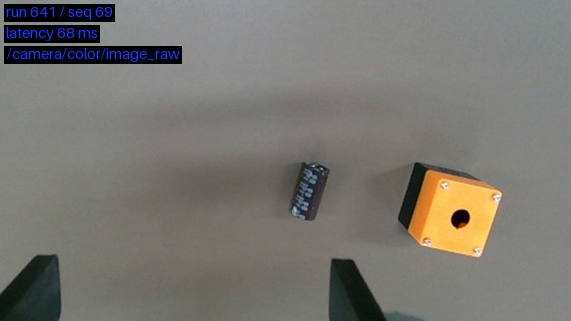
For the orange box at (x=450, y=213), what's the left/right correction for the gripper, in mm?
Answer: right: 247
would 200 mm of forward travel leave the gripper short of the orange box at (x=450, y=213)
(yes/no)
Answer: yes
